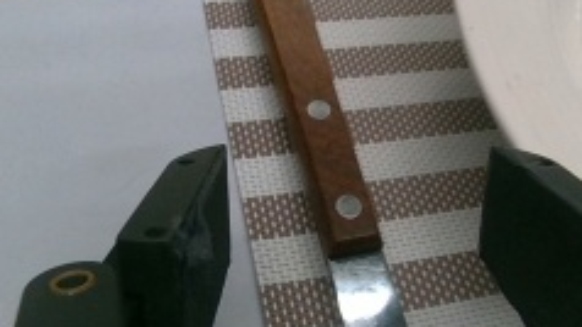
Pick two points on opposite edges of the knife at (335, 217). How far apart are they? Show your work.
Real span ≈ 1.3 cm
Edge pixels: (316, 224), (372, 207)
Span in the image = √((372 − 316)² + (224 − 207)²) = 59 px
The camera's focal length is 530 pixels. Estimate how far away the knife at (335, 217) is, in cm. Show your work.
Depth = focal length × real span / span in the image = 530 × 1.3 / 59 = 11.7 cm
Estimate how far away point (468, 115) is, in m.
0.151
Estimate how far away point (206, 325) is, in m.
0.083
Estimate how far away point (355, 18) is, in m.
0.165
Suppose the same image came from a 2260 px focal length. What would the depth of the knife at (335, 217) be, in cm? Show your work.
Depth = focal length × real span / span in the image = 2260 × 1.3 / 59 = 49.8 cm
